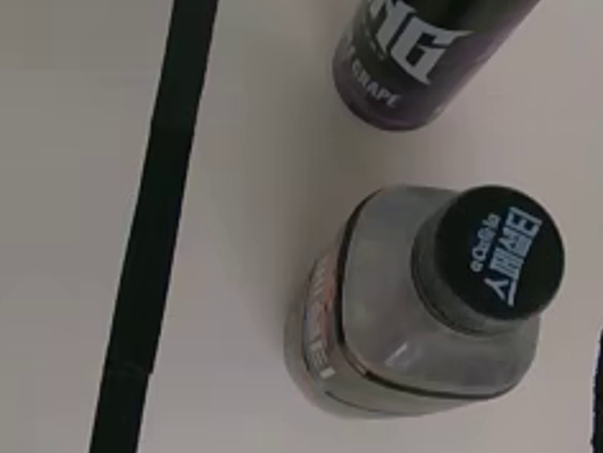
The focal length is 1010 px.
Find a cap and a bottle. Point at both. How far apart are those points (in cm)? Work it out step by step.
Cap: pixel (491, 252), depth ≈ 27.3 cm
Bottle: pixel (417, 316), depth ≈ 29.4 cm
Difference in the image plane ≈ 2.6 cm
Depth difference = 29.4 - 27.3 = 2.1 cm
Distance = √(difference in the image plane² + depth difference²) = √(2.6² + 2.1²) = 3.3 cm
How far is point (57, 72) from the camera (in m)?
0.429
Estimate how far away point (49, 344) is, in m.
0.403
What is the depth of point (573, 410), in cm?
44.6
